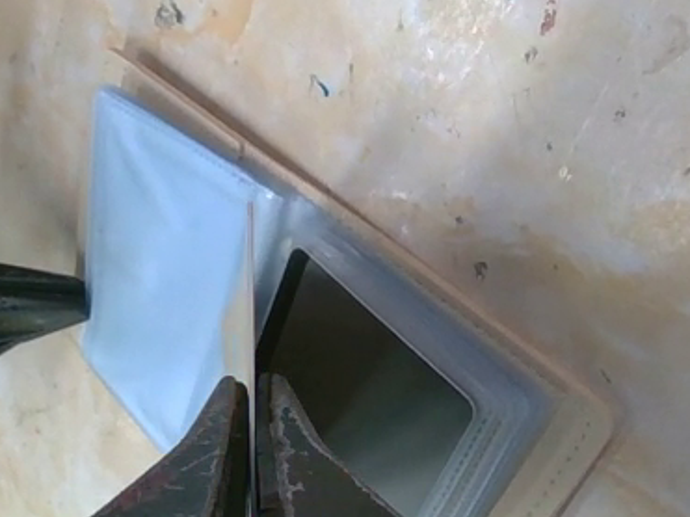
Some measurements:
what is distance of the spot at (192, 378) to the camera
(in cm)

21.2 centimeters

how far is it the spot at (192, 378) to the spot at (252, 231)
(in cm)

5.1 centimeters

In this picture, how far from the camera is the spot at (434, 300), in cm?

16.4 centimeters

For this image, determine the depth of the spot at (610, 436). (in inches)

5.7 inches

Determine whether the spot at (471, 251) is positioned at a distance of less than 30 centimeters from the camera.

yep

